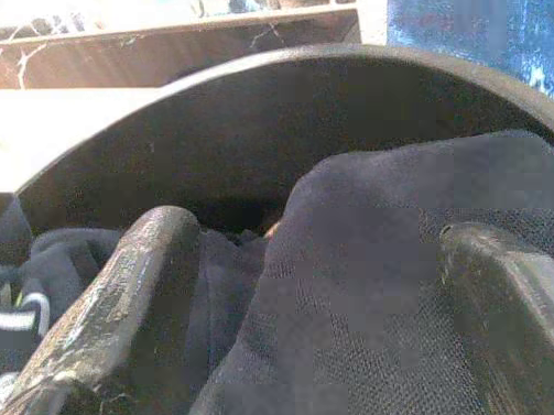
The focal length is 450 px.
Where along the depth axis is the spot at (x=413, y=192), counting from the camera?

13.0 cm.

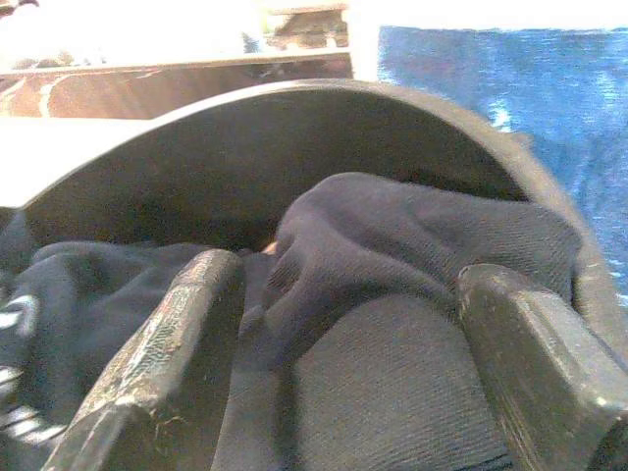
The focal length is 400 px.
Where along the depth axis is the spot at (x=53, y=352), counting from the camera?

13.8 cm.

